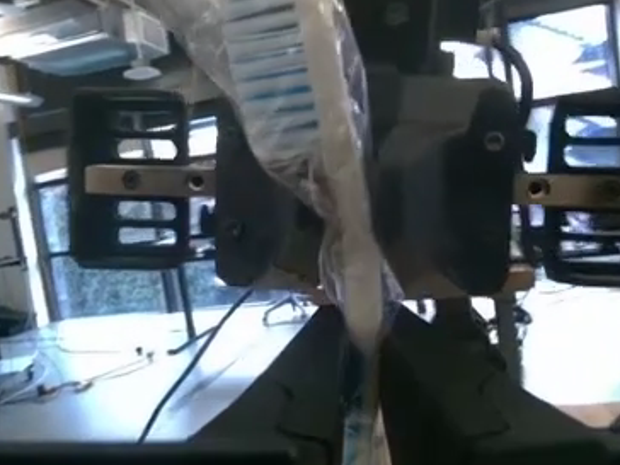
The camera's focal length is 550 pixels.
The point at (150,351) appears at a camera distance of 437.6 cm.
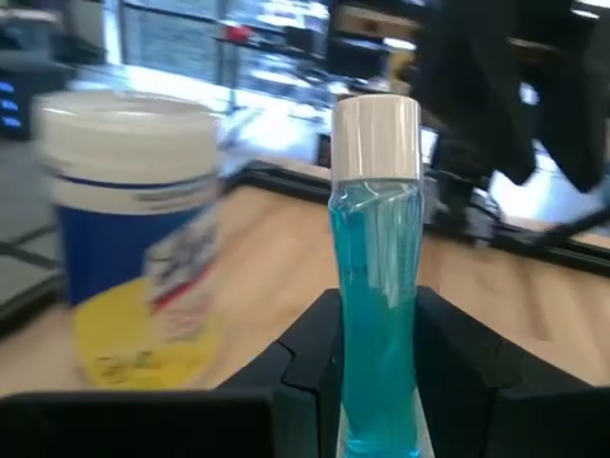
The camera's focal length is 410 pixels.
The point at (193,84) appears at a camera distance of 491.3 cm.
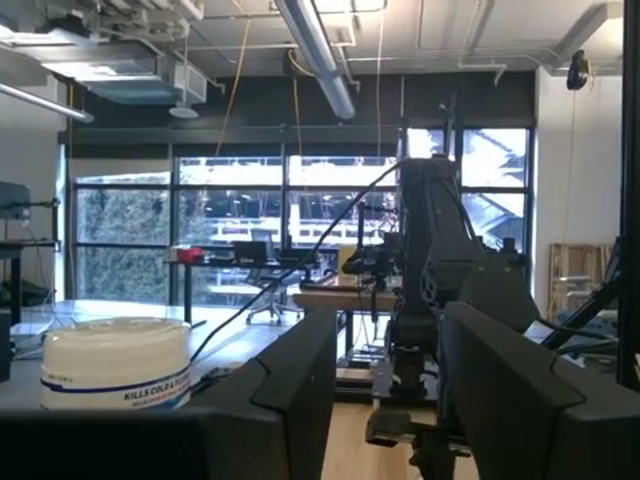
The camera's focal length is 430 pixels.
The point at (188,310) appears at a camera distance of 471.5 cm.
